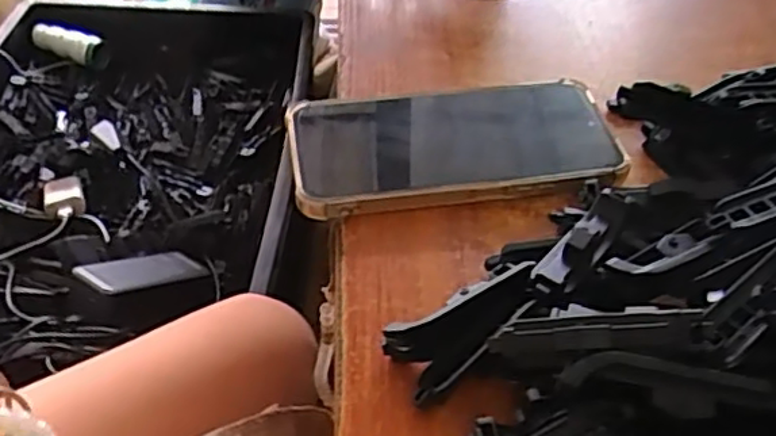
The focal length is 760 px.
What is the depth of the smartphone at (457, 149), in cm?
39.6
